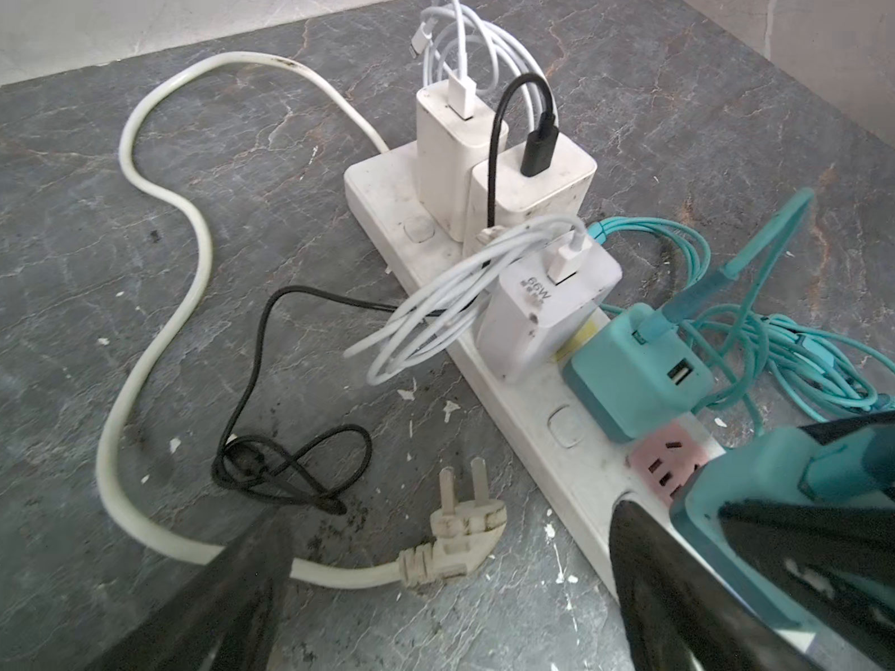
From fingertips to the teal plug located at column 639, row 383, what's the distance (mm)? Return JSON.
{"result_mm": 91}
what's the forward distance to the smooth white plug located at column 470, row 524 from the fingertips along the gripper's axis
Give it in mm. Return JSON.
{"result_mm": 47}
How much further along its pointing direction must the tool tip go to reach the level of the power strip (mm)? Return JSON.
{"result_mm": 61}
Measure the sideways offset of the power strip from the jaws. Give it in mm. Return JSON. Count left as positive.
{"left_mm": -55}
